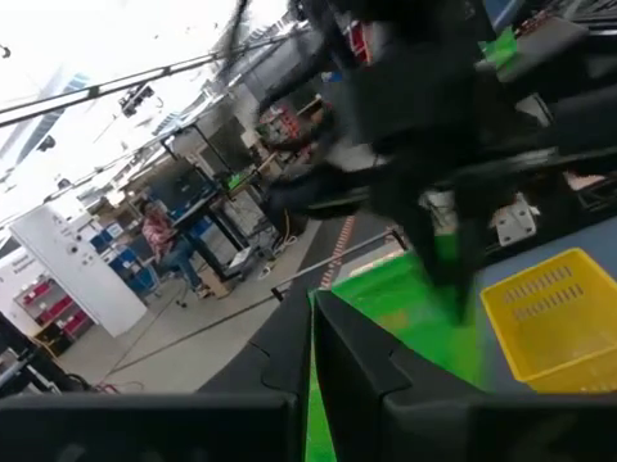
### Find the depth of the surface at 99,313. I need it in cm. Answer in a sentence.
The distance between the lens and the surface at 99,313 is 468 centimetres.

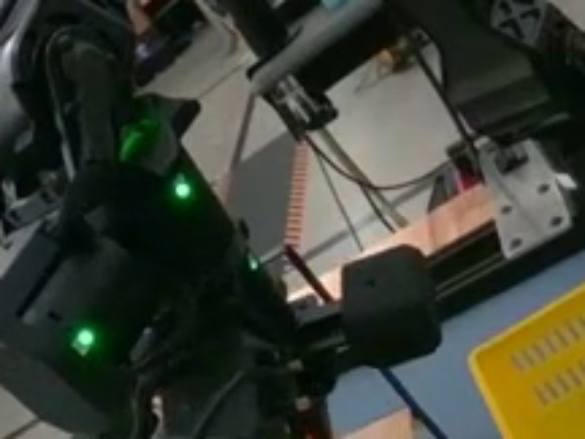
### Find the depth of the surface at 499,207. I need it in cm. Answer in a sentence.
The distance between the lens and the surface at 499,207 is 73 centimetres.

